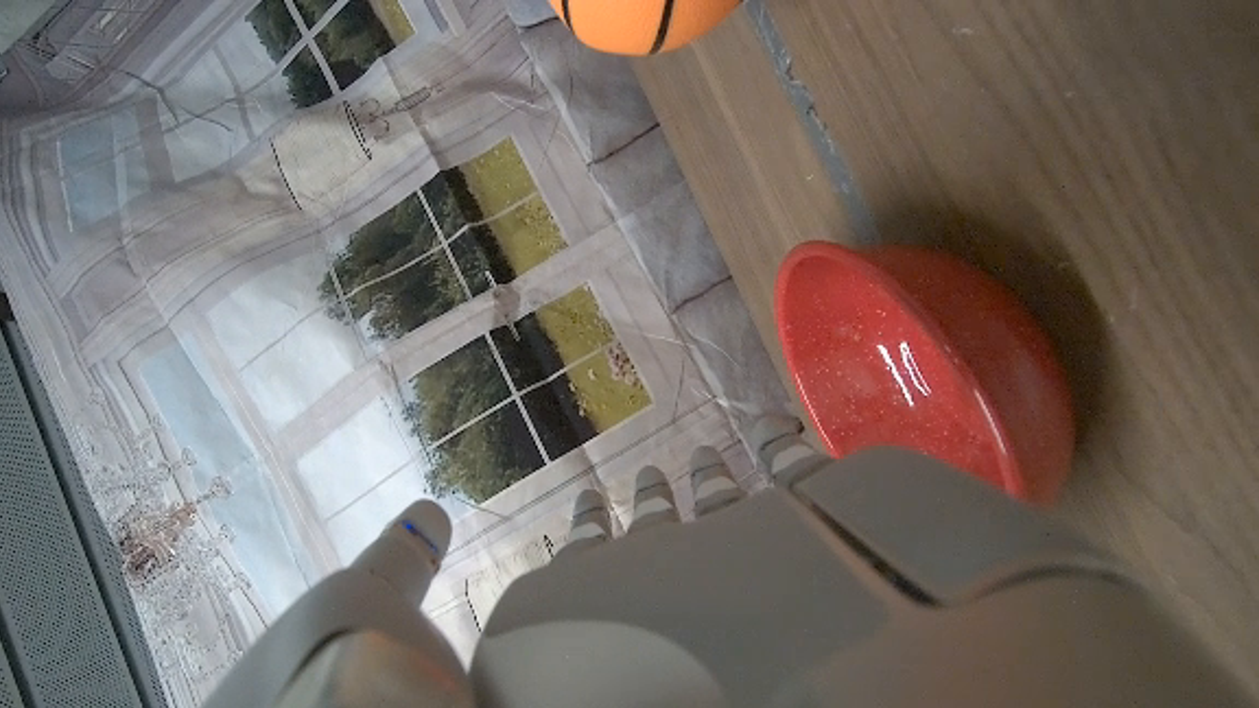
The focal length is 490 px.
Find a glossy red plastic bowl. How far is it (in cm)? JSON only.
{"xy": [860, 331], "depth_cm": 26.1}
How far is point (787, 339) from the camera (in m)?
0.285
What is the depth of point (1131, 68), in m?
0.127
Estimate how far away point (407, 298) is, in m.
0.532
